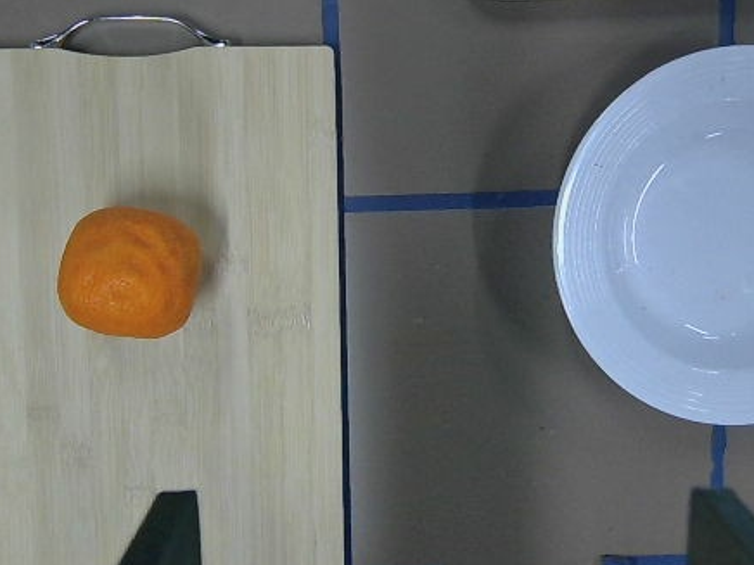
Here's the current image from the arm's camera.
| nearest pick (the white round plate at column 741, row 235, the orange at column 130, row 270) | The orange |
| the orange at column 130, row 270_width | 73mm |
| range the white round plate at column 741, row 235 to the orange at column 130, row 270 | 363mm |
